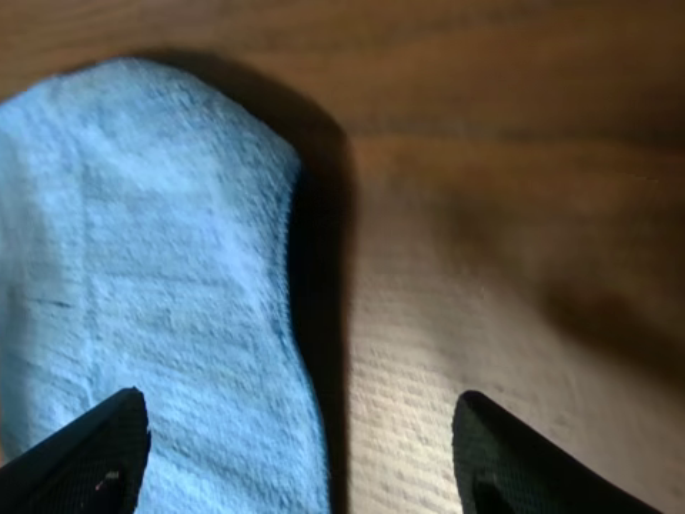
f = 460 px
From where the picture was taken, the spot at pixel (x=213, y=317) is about 0.178 m away.
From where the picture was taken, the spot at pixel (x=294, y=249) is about 0.158 m away.
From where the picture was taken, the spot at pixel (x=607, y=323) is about 0.111 m away.
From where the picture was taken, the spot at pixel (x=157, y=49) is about 0.189 m away.
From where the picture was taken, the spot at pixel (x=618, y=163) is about 0.107 m away.
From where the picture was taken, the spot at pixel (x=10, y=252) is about 0.279 m away.
